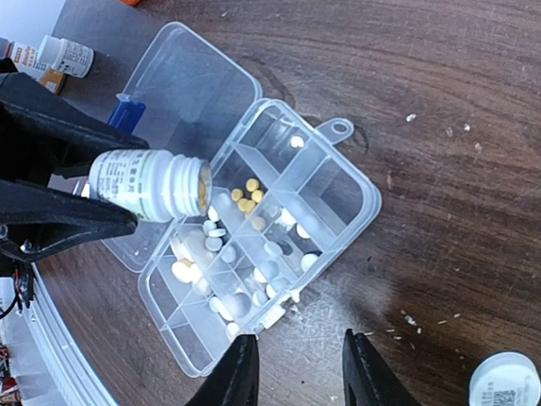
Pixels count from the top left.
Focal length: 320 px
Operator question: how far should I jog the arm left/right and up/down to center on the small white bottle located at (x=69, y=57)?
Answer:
left 0.232 metres / up 0.097 metres
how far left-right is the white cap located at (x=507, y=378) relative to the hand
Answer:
right 0.067 metres
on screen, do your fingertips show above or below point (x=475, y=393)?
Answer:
above
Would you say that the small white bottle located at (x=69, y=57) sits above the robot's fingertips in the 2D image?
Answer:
yes
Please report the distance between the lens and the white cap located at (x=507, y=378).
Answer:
0.074 metres
